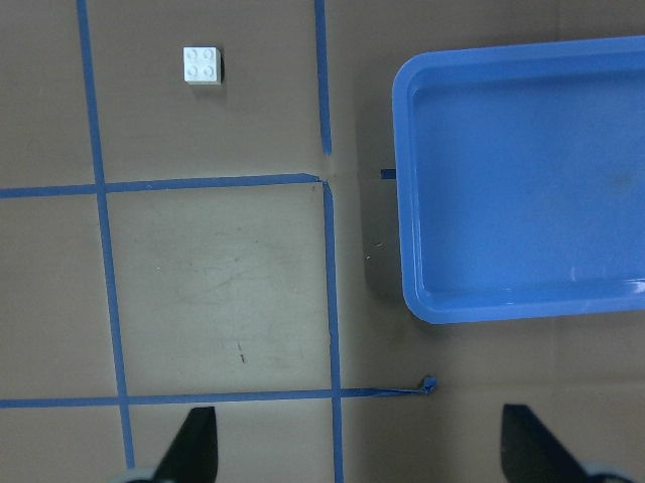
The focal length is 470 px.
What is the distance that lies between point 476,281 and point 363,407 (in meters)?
0.188

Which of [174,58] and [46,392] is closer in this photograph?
[174,58]

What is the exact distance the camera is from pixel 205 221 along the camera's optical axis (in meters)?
0.500

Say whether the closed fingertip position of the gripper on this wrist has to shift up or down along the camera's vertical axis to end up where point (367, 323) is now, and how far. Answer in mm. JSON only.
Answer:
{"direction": "down", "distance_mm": 32}

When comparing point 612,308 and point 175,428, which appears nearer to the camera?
point 612,308

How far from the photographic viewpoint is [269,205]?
49.6 centimetres

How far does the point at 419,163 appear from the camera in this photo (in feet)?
1.589

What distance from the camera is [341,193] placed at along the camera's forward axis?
1.618 ft

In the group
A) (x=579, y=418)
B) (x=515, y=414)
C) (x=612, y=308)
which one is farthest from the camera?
(x=579, y=418)

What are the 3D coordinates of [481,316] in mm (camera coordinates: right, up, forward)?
(158, -77, 476)

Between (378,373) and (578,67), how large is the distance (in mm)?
379

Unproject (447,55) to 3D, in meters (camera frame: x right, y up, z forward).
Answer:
(0.115, 0.177, 0.443)

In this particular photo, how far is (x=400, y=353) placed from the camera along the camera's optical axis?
51.4cm

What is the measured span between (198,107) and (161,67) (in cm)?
5.4

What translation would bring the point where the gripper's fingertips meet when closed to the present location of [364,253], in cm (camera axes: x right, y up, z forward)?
(2.8, 4.5, 34.0)

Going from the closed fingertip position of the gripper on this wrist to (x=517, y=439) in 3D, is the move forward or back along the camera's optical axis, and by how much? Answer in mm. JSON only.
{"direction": "back", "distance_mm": 28}

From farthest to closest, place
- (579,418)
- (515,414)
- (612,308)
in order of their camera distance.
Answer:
(579,418)
(612,308)
(515,414)

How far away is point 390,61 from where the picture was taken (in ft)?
1.557

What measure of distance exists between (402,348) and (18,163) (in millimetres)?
460

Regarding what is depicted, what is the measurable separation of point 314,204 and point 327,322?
13.0 centimetres

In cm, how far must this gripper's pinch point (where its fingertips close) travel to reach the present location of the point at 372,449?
41.2

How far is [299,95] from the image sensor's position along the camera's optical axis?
48.1 cm

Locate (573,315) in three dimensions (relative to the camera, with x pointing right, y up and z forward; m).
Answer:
(0.267, -0.081, 0.504)

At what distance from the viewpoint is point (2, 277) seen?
0.512m

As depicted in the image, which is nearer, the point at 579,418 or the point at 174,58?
the point at 174,58

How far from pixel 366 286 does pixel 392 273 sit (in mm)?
32

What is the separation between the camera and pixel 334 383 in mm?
520
